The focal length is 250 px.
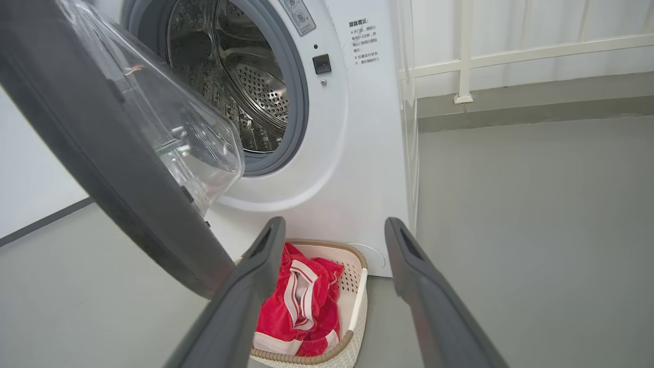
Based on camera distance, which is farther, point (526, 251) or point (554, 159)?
point (554, 159)

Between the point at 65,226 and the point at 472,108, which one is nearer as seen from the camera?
the point at 472,108

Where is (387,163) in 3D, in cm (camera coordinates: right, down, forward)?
(9.6, -6.2, 39.2)

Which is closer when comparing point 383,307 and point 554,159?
point 383,307

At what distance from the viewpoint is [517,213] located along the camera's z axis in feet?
2.181

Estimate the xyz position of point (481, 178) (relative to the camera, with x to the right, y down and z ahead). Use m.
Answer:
(0.512, -0.082, 0.819)

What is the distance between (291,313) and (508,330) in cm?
41.0

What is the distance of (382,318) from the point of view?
0.534 m

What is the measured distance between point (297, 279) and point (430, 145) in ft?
2.731

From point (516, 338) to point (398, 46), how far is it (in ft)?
1.723

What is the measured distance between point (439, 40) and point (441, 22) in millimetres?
67

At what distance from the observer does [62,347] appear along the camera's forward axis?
700 millimetres

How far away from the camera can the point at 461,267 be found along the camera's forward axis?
1.907 feet

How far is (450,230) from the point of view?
0.676m

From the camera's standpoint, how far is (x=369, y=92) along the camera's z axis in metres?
0.333

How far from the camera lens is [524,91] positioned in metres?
1.089

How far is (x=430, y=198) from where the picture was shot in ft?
2.624

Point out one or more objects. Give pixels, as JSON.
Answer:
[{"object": "drum", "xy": [245, 86]}]
